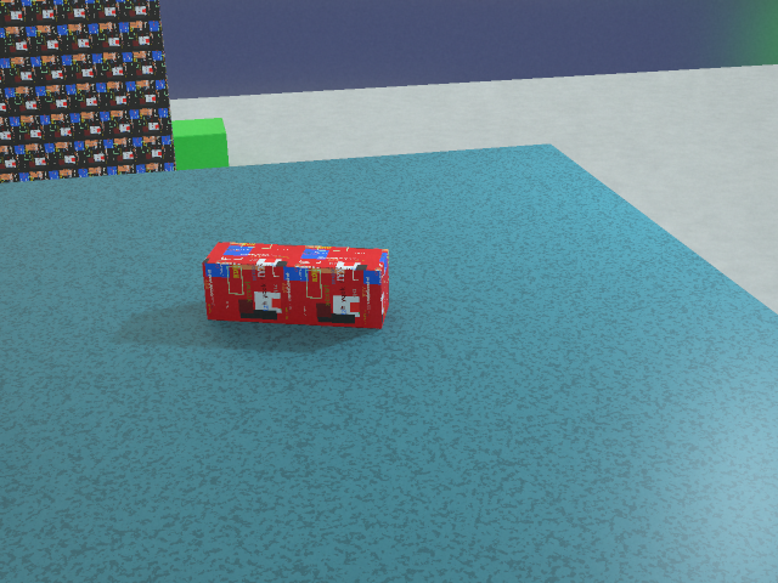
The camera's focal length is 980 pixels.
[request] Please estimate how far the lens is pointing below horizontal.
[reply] ~25°
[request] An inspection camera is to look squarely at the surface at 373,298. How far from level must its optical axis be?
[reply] ~0°
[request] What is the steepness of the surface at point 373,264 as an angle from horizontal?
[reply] ~1°
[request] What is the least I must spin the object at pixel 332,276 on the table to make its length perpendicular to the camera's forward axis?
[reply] ~7°
